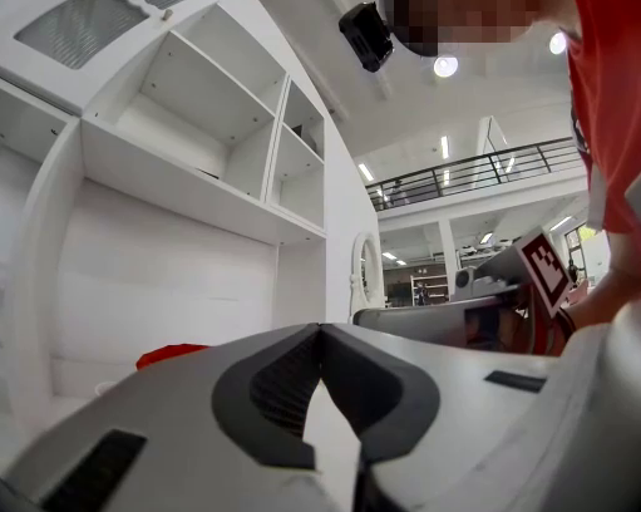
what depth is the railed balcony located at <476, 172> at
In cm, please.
~293.7 cm.
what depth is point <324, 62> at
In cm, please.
~244.0 cm.
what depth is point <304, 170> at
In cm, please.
~70.6 cm.
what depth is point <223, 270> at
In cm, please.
~55.1 cm.
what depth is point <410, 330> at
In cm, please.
~12.5 cm.
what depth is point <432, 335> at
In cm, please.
~11.8 cm.
